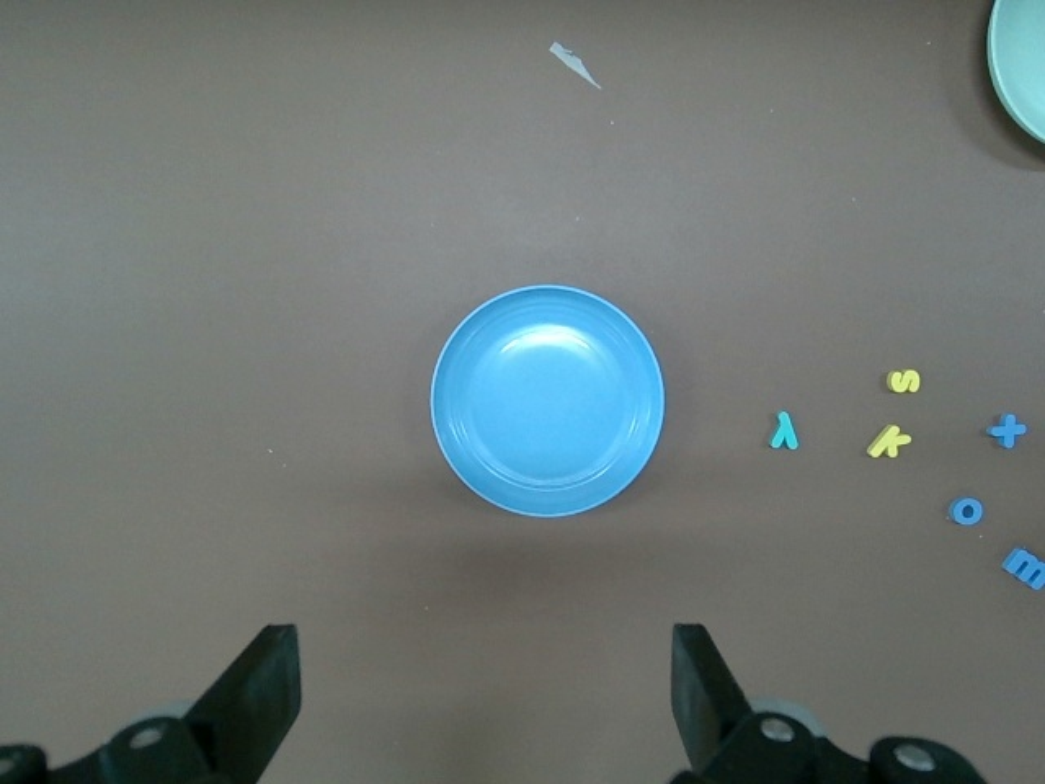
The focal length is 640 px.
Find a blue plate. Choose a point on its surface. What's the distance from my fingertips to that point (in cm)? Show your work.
Where the fingertips would meet: pixel (487, 638), depth ≈ 16.4 cm
Blue plate: pixel (546, 402), depth ≈ 55.4 cm
Forward = object depth − fingertip depth = 55.4 − 16.4 = 39.0 cm
Right of the fingertips ≈ 2.7 cm
Down from the fingertips ≈ -5.9 cm
Total distance = √(forward² + right² + down²) = √(39.0² + 2.7² + (-5.9)²) = 39.5 cm
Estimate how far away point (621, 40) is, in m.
0.530
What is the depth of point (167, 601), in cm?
58.9
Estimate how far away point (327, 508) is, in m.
0.577
